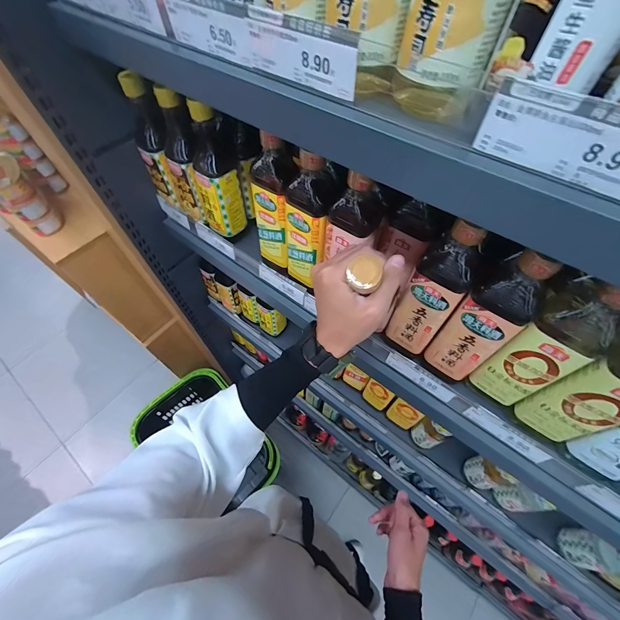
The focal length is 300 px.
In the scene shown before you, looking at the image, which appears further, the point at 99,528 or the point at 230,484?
the point at 230,484

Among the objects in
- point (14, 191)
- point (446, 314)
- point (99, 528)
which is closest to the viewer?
point (99, 528)

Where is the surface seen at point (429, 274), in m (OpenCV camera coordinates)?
(0.135, -0.039, 0.335)

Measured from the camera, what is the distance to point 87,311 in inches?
76.24

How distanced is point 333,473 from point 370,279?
53.09 inches

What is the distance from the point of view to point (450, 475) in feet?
2.08

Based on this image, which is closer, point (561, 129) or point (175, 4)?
point (561, 129)

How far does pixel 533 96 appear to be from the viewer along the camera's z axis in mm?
156

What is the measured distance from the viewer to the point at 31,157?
27.16 inches

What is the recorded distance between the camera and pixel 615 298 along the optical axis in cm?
24.8

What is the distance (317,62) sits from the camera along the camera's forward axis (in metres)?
0.21

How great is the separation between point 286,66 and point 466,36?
0.420 ft

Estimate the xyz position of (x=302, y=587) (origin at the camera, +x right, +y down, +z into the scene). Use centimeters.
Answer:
(-0.8, 31.2, 33.5)

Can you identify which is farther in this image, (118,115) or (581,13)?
(118,115)

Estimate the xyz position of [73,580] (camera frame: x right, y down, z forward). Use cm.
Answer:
(-15.9, 18.2, 20.1)

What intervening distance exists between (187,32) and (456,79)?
0.24 m

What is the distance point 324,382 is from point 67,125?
67.8cm

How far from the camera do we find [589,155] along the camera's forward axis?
6.22 inches

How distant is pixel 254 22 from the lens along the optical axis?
222mm

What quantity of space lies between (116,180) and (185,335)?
2.107 feet

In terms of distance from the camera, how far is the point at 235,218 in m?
0.55

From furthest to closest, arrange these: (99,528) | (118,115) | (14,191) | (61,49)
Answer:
(14,191) > (118,115) > (61,49) > (99,528)

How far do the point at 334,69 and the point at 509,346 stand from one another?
0.33 metres
